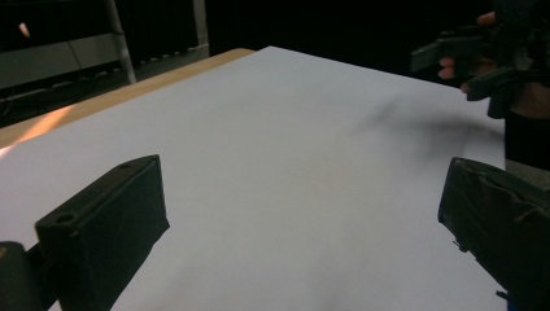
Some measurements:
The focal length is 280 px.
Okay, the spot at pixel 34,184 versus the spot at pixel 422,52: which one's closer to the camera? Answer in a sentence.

Between the spot at pixel 34,184 and the spot at pixel 422,52, the one more in the foreground is the spot at pixel 34,184.

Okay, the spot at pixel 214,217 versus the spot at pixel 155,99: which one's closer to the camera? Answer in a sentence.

Between the spot at pixel 214,217 and the spot at pixel 155,99, the one more in the foreground is the spot at pixel 214,217.

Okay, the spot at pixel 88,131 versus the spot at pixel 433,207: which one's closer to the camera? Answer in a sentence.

Between the spot at pixel 88,131 and the spot at pixel 433,207, the one more in the foreground is the spot at pixel 433,207.

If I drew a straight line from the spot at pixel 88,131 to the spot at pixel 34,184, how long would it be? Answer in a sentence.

The real-world distance between the spot at pixel 88,131 and the spot at pixel 34,184 is approximately 10.0cm.

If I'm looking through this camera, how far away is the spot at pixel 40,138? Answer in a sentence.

From the viewpoint of this photo, the spot at pixel 40,138 is 34.8cm away.

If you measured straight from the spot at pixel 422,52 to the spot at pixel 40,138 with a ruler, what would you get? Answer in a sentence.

Taking depth into account, the spot at pixel 422,52 and the spot at pixel 40,138 are 48.7cm apart.

